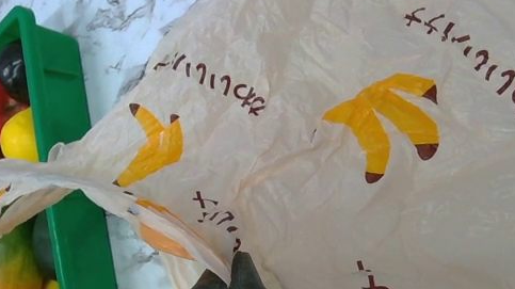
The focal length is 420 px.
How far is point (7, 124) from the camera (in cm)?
39.5
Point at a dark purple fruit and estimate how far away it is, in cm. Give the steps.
Pixel: (10, 68)
Opposite edges: (7, 45), (14, 98)
Apparent size = sqrt((14 - 7)**2 + (98 - 45)**2) = 53 px
True size ~ 5.1 cm
Depth = focal length * true size / apparent size = 420 * 5.1 / 53 = 40.4 cm
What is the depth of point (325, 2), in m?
0.26
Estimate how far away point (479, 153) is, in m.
0.22
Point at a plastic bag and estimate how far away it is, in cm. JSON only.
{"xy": [358, 118], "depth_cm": 24.3}
